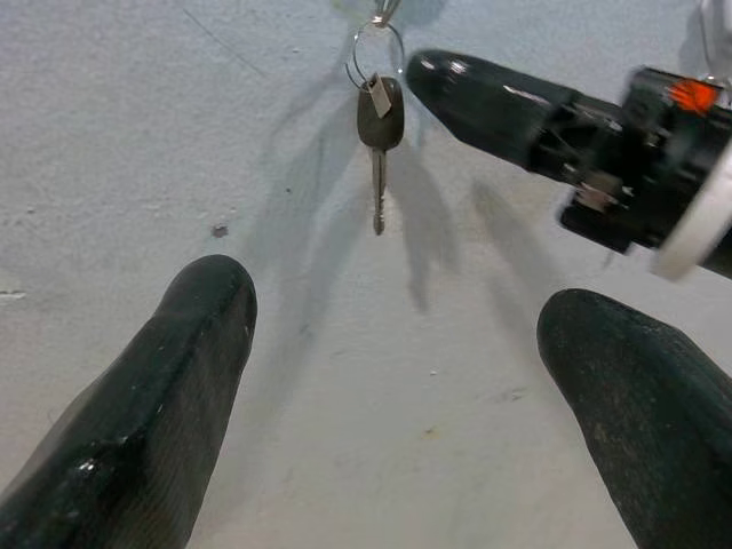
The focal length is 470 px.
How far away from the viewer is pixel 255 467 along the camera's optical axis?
32.8cm

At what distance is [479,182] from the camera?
0.902 feet

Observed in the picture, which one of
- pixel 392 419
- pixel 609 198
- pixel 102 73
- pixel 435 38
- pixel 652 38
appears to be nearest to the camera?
pixel 609 198

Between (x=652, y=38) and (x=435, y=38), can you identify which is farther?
(x=652, y=38)

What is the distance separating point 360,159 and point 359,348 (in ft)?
0.408

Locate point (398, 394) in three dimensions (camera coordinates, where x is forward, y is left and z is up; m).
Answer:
(0.336, -0.020, -0.085)

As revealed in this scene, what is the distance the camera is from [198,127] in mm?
217

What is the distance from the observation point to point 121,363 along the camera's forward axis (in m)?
0.066

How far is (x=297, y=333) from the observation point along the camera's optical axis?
287 mm

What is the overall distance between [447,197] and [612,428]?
0.683 feet

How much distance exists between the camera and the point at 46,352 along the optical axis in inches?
9.67

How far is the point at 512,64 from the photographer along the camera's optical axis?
0.247 meters

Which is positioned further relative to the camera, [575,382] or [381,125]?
[381,125]

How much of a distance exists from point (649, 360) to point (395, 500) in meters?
0.366

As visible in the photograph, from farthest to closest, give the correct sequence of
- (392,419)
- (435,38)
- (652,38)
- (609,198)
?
(392,419) → (652,38) → (435,38) → (609,198)

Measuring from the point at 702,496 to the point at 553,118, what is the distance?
0.445 feet

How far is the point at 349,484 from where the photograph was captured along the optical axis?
36.6cm

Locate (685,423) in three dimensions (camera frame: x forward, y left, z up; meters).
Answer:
(0.064, -0.043, -0.020)

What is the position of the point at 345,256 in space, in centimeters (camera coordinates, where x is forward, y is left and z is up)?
(27.2, 1.5, 1.1)

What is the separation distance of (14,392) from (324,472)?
0.206m

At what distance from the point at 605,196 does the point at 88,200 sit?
8.73 inches

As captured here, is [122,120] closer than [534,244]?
Yes

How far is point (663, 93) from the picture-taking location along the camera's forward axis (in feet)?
0.481
